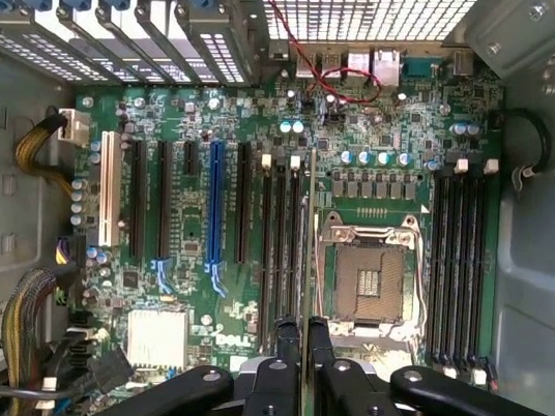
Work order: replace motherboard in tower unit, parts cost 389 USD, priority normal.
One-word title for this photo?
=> Motherboard
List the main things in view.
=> Circuit board, slots, cables, metal case, black gripper
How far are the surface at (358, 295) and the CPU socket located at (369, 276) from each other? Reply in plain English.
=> Between the surface at (358, 295) and the CPU socket located at (369, 276), the distance is 16 mm.
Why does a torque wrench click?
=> It clicks to signal that the set torque has been reached.
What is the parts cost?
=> 389 USD
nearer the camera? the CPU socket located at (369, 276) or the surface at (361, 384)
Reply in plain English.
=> Checking the CPU socket located at (369, 276) against the surface at (361, 384), the one with less depth is the surface at (361, 384).
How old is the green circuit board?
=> I can't tell its age from the photo.
